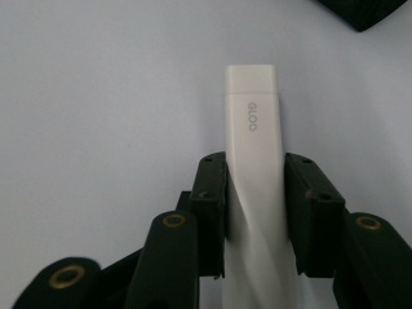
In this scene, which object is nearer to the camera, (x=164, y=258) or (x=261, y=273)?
(x=164, y=258)

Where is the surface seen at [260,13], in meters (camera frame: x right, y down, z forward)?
(0.025, -0.066, 0.129)

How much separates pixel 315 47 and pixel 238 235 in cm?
9.3

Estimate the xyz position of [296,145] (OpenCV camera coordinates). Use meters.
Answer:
(0.038, -0.004, 0.115)

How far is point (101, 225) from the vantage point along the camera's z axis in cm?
11.2

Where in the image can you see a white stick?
(252, 148)

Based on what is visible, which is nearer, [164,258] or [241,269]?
[164,258]

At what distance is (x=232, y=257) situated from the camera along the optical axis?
0.08 m

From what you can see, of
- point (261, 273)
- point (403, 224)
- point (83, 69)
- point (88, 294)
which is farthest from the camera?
point (83, 69)

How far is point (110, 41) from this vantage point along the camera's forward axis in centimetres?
12.9

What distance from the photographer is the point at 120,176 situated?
0.12m

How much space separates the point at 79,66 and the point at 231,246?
10.1 centimetres

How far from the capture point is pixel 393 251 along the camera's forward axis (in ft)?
0.18

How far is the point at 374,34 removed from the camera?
0.406ft

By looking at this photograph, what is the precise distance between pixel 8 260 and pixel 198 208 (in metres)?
0.09

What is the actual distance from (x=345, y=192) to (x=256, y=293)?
0.06 m

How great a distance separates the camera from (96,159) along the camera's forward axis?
0.12m

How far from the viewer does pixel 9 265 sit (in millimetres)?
110
